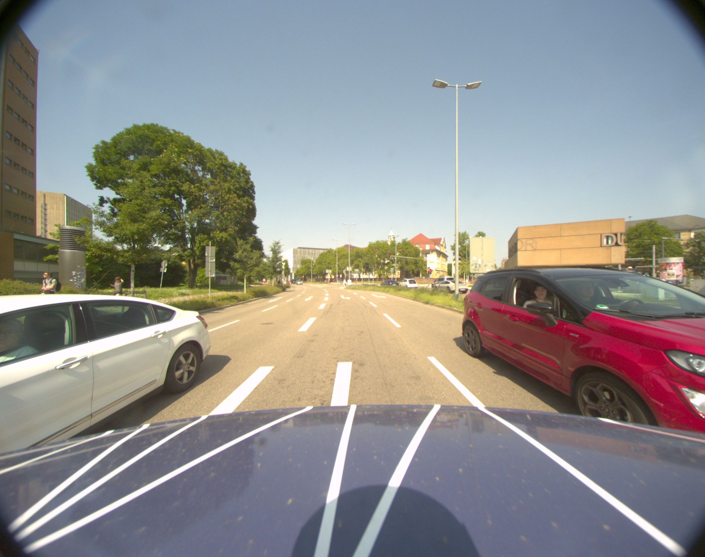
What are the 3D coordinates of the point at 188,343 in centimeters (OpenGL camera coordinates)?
(-246, -92, -369)

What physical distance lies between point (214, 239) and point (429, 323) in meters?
27.9

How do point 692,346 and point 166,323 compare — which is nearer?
point 692,346

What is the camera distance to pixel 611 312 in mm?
3401

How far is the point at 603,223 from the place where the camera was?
26100mm

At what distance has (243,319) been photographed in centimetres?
1109

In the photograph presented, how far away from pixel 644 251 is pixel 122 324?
122 metres

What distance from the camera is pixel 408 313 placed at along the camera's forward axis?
37.7 feet

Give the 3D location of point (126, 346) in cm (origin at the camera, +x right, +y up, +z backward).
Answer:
(-253, -73, -277)

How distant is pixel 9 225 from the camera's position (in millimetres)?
34043

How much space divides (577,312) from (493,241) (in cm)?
862

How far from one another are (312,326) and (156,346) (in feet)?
19.6

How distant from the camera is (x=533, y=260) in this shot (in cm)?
2894

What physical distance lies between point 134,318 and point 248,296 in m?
17.3

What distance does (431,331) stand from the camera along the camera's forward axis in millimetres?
7507

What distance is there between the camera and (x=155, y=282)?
117ft

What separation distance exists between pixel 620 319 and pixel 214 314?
47.7 feet

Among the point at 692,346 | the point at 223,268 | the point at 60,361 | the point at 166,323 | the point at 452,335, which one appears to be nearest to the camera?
the point at 692,346

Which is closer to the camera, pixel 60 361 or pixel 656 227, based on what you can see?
pixel 60 361

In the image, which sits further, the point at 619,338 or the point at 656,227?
the point at 656,227

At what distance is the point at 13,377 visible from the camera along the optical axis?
202 centimetres

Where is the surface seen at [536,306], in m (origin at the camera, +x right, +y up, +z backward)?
(2.61, -0.35, -3.54)

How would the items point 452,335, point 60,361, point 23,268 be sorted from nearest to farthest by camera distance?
point 60,361, point 452,335, point 23,268
